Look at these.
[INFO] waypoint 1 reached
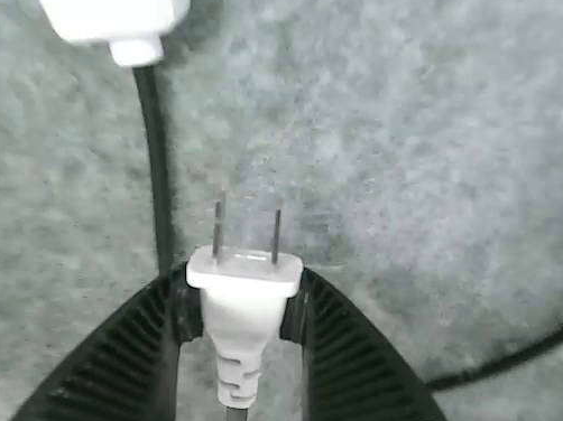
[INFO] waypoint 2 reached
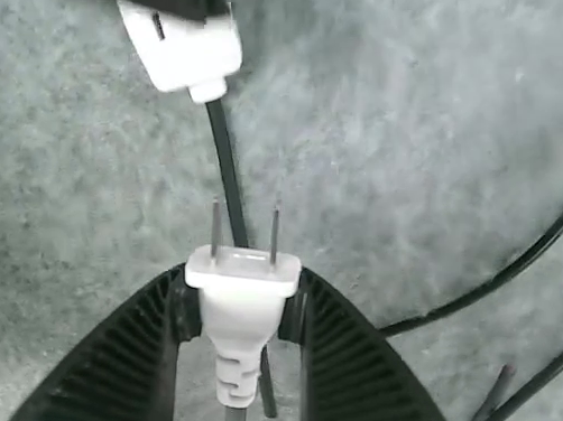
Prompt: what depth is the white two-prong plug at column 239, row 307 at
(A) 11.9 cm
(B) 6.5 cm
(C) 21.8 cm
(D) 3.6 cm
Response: A

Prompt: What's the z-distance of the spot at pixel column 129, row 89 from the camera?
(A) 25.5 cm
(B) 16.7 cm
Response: B

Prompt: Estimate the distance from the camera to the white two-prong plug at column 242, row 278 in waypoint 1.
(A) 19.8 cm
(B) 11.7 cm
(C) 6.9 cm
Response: B

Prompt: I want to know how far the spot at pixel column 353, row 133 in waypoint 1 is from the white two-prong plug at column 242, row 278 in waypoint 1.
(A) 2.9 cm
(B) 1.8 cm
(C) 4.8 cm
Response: C

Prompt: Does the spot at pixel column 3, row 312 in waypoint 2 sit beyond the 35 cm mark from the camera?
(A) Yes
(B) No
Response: B

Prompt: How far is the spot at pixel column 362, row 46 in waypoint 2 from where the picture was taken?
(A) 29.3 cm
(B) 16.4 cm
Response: B

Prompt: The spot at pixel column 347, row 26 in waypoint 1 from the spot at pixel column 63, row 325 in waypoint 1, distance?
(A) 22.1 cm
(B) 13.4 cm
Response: B

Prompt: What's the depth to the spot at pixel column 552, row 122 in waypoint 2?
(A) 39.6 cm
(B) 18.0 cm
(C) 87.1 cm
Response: B

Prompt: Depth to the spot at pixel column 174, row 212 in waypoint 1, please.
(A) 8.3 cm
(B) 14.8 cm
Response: B

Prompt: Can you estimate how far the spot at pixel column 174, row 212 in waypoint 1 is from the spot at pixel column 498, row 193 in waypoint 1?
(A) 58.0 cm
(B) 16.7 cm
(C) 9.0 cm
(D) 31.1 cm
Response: C

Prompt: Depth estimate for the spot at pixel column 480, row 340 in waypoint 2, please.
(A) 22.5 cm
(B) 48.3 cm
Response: A

